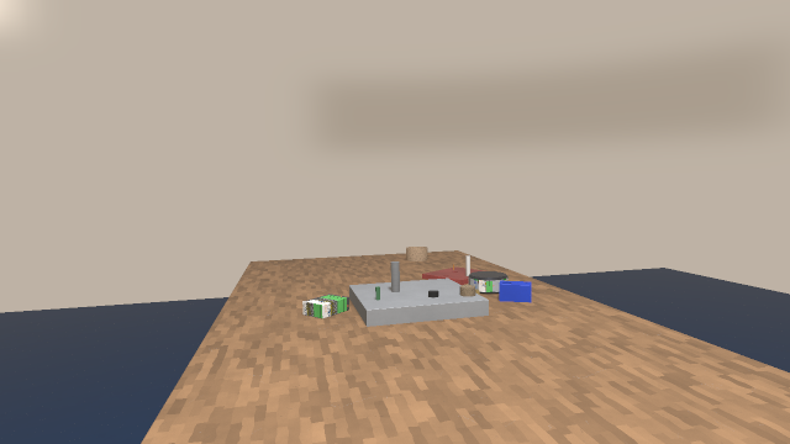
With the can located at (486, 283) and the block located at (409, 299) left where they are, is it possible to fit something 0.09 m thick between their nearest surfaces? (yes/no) No.
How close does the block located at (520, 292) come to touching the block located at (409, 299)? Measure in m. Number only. 0.06
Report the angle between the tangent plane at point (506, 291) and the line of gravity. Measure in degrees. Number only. 2
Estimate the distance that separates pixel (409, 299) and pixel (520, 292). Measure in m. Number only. 0.23
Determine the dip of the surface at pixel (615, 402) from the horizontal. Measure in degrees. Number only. 0
